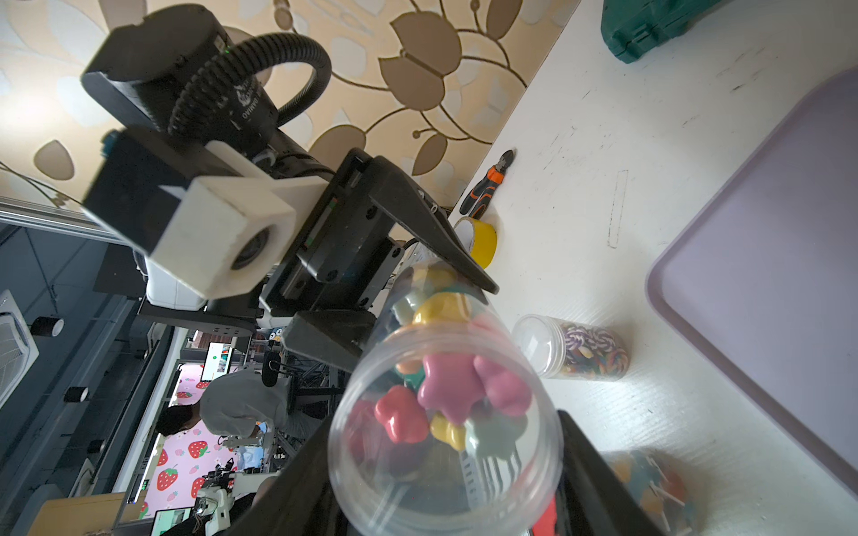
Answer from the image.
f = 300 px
fingertip-to-lilac tray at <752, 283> lateral offset ... right by 25 centimeters
the lid at <537, 337> camera distance ... 27 centimeters
the lilac tray forward offset from the fingertips along the gripper's pointing direction ... 15 centimeters
the lid at <537, 337> L-R distance from jaws ... right by 9 centimeters
